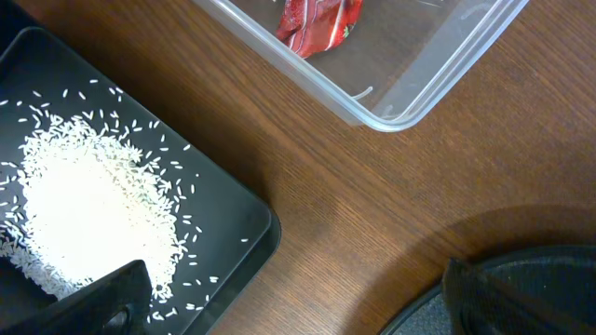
TCP to the black rectangular tray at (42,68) along tool axis (centimeters) = 17.5
lateral and vertical fingertip move to the black rectangular tray (centimeters; use signs: + is right and down) = (-20.2, -3.9)
